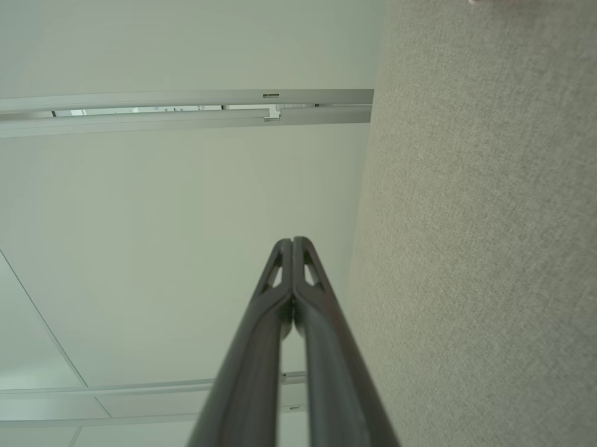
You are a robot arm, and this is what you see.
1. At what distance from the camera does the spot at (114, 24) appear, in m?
0.556 metres
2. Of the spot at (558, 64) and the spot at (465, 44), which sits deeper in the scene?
the spot at (465, 44)
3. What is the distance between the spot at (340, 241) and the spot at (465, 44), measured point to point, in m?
0.708 metres
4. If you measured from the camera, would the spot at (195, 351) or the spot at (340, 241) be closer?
the spot at (340, 241)
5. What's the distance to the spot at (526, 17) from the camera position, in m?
0.149 metres
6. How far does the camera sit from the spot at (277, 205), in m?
0.800 metres
